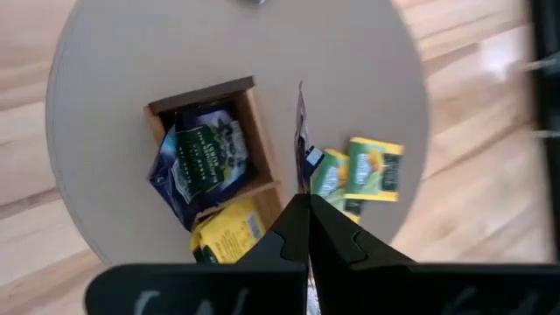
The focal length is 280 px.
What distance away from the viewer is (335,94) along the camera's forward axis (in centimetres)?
29.2

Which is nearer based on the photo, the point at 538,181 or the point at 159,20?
the point at 159,20

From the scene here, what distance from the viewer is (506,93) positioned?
15.95 inches

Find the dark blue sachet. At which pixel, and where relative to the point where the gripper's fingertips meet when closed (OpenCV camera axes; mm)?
(197, 162), offset (-65, -18, 73)

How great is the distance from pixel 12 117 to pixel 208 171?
14.1 cm

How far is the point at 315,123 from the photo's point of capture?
0.937 ft

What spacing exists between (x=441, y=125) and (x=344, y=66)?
0.16 metres

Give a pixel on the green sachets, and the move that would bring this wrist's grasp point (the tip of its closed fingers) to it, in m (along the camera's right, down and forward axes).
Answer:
[375,171], offset (0.093, -0.007, 0.202)

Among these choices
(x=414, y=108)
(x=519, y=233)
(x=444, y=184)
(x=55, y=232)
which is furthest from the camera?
(x=519, y=233)

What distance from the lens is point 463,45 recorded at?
1.182 feet

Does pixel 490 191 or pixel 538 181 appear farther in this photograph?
pixel 538 181

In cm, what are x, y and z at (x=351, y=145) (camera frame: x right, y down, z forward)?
(7.3, -1.5, 29.8)

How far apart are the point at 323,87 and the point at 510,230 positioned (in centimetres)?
40.2

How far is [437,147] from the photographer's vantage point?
0.36 meters

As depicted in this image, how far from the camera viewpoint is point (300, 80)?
0.900ft

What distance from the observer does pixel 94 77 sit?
0.21 metres

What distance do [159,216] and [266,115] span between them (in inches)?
5.03

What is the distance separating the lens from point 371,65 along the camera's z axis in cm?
30.5

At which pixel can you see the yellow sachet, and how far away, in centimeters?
(229, 231), 21.9 centimeters

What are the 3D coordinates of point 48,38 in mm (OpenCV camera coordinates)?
(-164, -85, 197)
